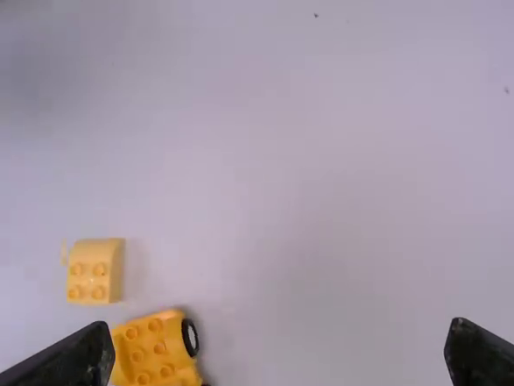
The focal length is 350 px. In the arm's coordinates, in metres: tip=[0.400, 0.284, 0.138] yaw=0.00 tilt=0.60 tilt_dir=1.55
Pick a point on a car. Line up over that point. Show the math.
Car: pixel (155, 354)
Going straight down, the gripper lands at: (277, 292)
Error right in the picture ~ -0.085 m
Error up in the picture ~ -0.040 m
Picture right, in the arm's axes = (cos(yaw), sin(yaw)) = (cos(0.00), sin(0.00)) = (1.000, 0.000)
Picture up, in the arm's axes = (-sin(yaw), cos(yaw)) = (0.000, 1.000)
Move = error right * picture right + error up * picture up = -0.085 * (1.000, 0.000) + (-0.040) * (0.000, 1.000) = (-0.085, -0.040) m
Target = tip + move = (0.400, 0.284) + (-0.085, -0.040) = (0.315, 0.244) m
Length of the move = sqrt((-0.085)**2 + (-0.040)**2) = 0.094 m
Lined up to begin with (within 0.02 m)? 0.094 >= 0.02, so no
